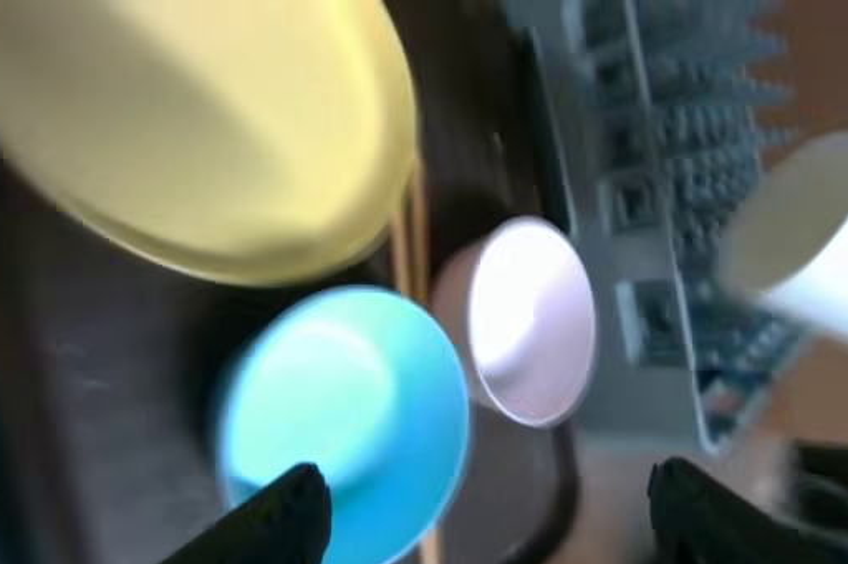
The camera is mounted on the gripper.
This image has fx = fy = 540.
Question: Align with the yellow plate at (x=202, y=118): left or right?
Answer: Left.

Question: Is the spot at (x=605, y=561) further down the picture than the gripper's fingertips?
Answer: Yes.

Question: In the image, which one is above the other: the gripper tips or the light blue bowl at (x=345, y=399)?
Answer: The light blue bowl at (x=345, y=399).

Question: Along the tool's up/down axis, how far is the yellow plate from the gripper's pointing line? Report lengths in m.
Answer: Up 0.040 m.

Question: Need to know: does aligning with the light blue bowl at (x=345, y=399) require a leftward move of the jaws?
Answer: Yes.

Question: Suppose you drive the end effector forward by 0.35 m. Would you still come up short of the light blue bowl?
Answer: No.

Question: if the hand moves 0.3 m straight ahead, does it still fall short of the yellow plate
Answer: No.

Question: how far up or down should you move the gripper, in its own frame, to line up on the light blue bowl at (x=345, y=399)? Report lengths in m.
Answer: Down 0.092 m.

